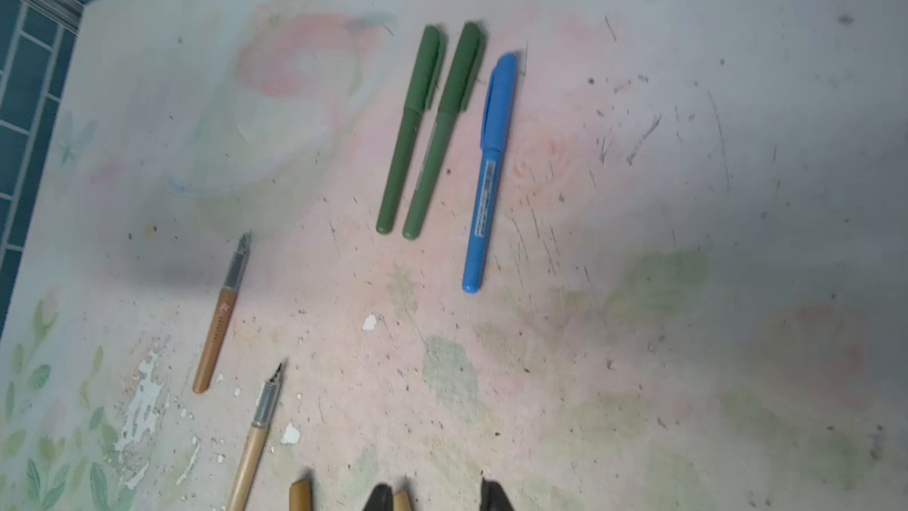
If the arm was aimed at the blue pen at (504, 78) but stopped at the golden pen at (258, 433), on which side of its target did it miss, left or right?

left

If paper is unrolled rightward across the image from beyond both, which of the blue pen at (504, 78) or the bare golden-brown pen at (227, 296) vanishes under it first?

the bare golden-brown pen

